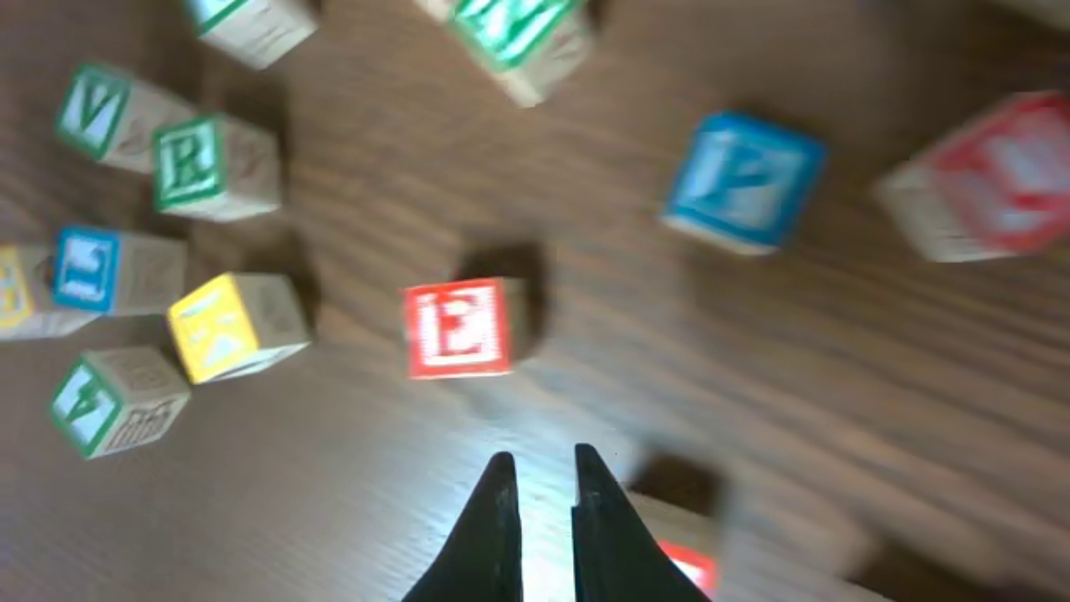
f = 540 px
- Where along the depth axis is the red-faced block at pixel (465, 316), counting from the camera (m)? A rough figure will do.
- 0.17 m
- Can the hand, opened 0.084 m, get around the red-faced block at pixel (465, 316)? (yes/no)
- yes
